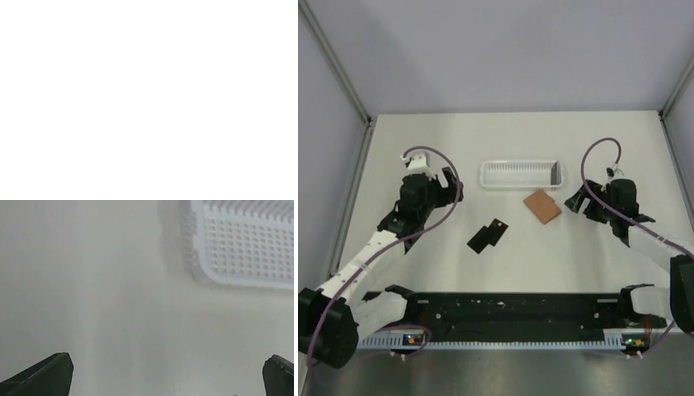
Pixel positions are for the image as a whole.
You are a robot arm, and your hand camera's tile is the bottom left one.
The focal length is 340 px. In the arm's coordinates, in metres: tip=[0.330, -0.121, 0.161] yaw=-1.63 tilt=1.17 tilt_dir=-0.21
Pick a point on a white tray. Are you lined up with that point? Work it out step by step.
White tray: at (271, 242)
Spot straight below the gripper: (109, 387)
Offset right in the picture ≈ 0.164 m
Offset up in the picture ≈ 0.156 m
Picture right, in the arm's axes = (cos(yaw), sin(yaw)) = (cos(-1.63), sin(-1.63)) = (-0.059, -0.998)
Picture up, in the arm's axes = (-sin(yaw), cos(yaw)) = (0.998, -0.059)
Move = offset right × picture right + offset up × picture up = 0.164 × (-0.059, -0.998) + 0.156 × (0.998, -0.059) = (0.146, -0.173) m
New position = tip + move = (0.330, -0.121) + (0.146, -0.173) = (0.476, -0.294) m
Length of the move = √(0.146² + (-0.173)²) = 0.226 m
Lined up (within 0.02 m)? 0.226 ≥ 0.02, so no
